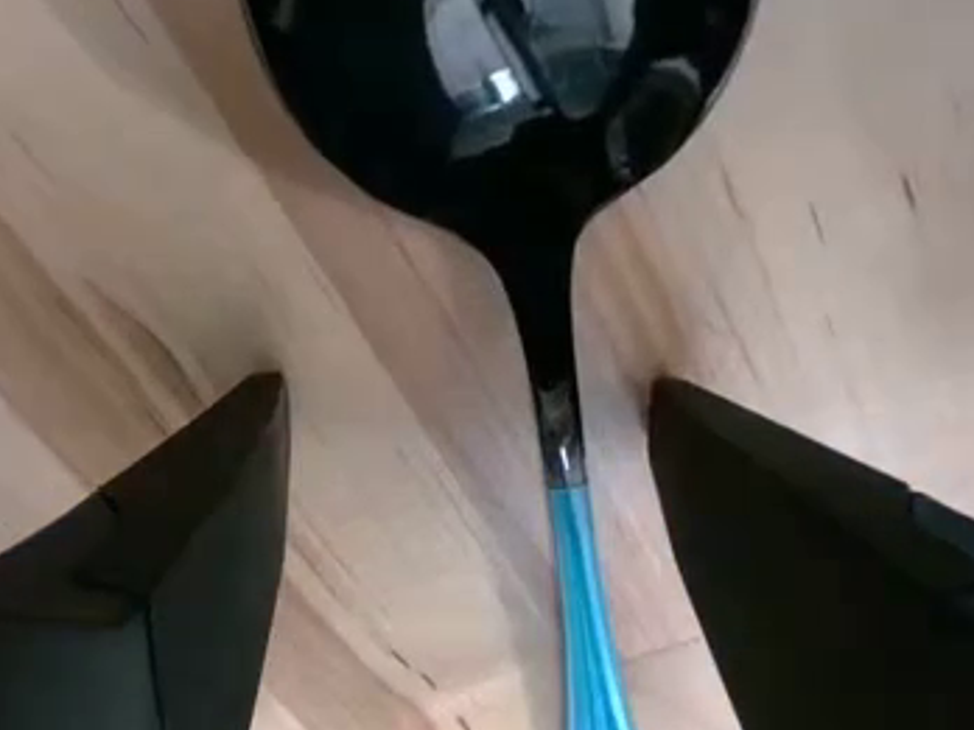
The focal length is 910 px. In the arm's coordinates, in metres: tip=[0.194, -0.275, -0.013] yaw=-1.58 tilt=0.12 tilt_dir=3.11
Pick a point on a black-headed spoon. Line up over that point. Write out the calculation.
Black-headed spoon: pixel (505, 9)
Where the gripper would land: (497, 410)
Error right in the image ≈ -0.002 m
Error up in the image ≈ 0.050 m
Image right, in the arm's axes = (cos(yaw), sin(yaw)) = (cos(-1.58), sin(-1.58)) = (-0.009, -1.000)
Image up, in the arm's axes = (-sin(yaw), cos(yaw)) = (1.000, -0.009)
Move = error right × image right + error up × image up = -0.002 × (-0.009, -1.000) + 0.050 × (1.000, -0.009) = (0.050, 0.002) m
Goal = tip + move = (0.194, -0.275) + (0.050, 0.002) = (0.244, -0.273) m
Length of the move = √(0.050² + 0.002²) = 0.050 m
Lined up before moving (within 0.02 m)? 0.050 ≥ 0.02, so no
